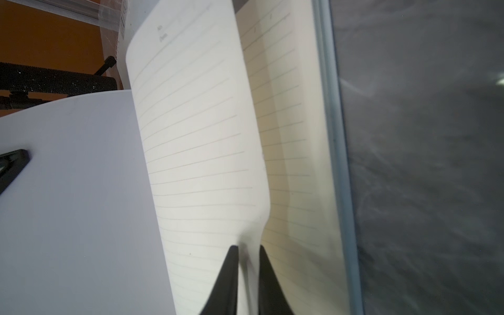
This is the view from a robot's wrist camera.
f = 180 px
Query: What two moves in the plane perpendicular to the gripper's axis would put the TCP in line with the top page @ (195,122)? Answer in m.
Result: left 0.032 and up 0.056
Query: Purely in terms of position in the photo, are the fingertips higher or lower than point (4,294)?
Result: higher
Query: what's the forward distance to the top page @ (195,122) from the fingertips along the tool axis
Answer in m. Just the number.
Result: 0.040
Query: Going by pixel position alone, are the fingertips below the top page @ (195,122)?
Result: yes
